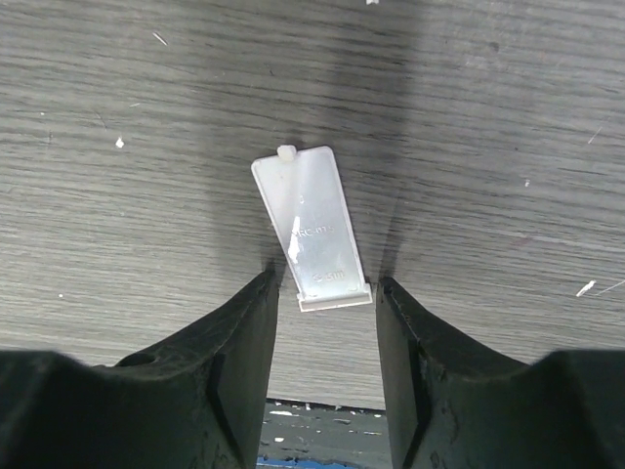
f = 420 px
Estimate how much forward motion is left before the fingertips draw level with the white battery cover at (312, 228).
5 millimetres.
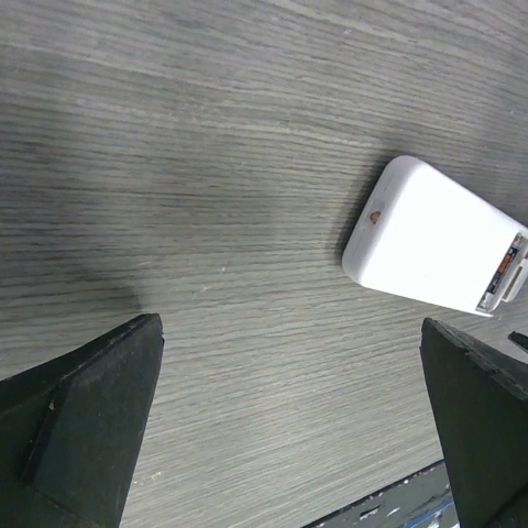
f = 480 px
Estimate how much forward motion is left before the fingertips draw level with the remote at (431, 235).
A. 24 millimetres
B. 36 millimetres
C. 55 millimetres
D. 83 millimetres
C
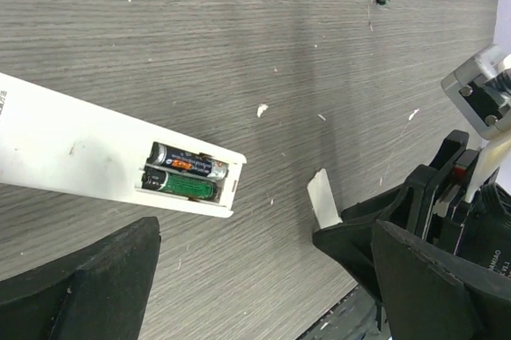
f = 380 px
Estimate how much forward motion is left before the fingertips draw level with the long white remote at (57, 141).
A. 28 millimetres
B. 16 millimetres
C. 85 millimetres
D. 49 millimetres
B
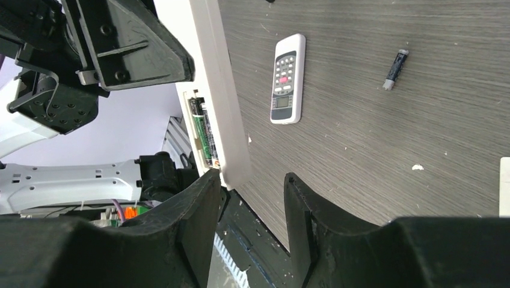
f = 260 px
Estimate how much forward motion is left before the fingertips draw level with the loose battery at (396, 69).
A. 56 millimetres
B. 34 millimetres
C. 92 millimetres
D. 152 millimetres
D
